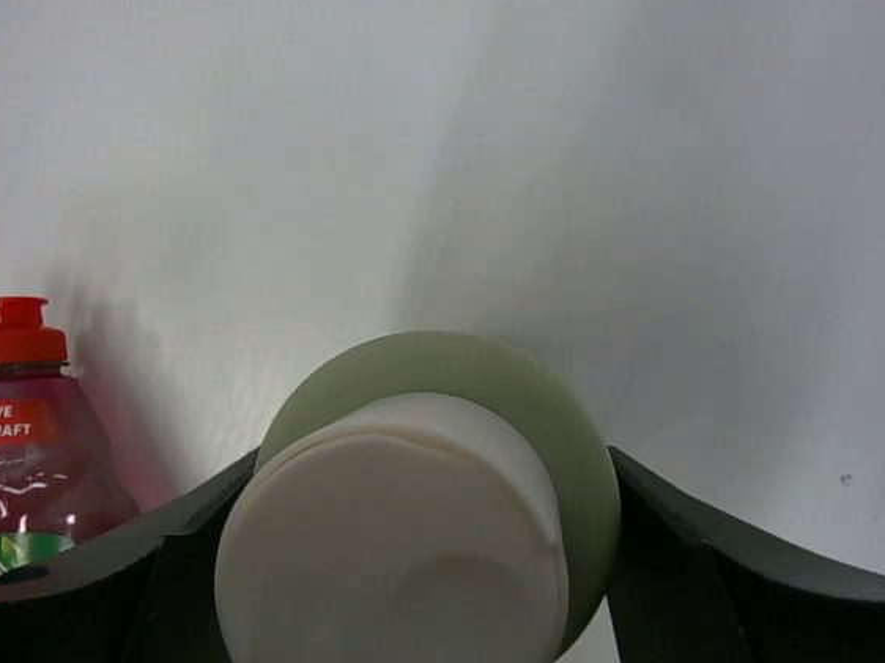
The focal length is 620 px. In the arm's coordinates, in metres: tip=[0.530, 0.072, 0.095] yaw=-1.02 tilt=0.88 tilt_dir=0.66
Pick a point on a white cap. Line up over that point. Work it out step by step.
White cap: pixel (392, 585)
Spot straight below the gripper: (435, 460)
Error right in the picture: about 0.005 m (measured in the arm's xy plane; from this camera angle, the point appears left of the landing spot)
Error up in the picture: about -0.007 m
Picture right, in the arm's axes = (cos(yaw), sin(yaw)) = (cos(-1.02), sin(-1.02)) = (0.523, -0.852)
Picture up, in the arm's axes = (-sin(yaw), cos(yaw)) = (0.852, 0.523)
Move = error right * picture right + error up * picture up = 0.005 * (0.523, -0.852) + (-0.007) * (0.852, 0.523) = (-0.003, -0.008) m
New position = tip + move = (0.530, 0.072) + (-0.003, -0.008) = (0.527, 0.064) m
Length of the move = sqrt((-0.003)^2 + (-0.008)^2) = 0.009 m
Lined up already (within 0.02 m)? 0.009 < 0.02, so yes
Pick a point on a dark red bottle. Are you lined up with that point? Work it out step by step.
Dark red bottle: pixel (29, 487)
Spot straight below the gripper: (435, 460)
Error right in the picture: about -0.147 m
Error up in the picture: about -0.016 m
Picture right, in the arm's axes = (cos(yaw), sin(yaw)) = (cos(-1.02), sin(-1.02)) = (0.523, -0.852)
Picture up, in the arm's axes = (-sin(yaw), cos(yaw)) = (0.852, 0.523)
Move = error right * picture right + error up * picture up = -0.147 * (0.523, -0.852) + (-0.016) * (0.852, 0.523) = (-0.091, 0.117) m
New position = tip + move = (0.530, 0.072) + (-0.091, 0.117) = (0.439, 0.189) m
Length of the move = sqrt((-0.091)^2 + 0.117^2) = 0.148 m
Lined up (within 0.02 m)? 0.148 >= 0.02, so no
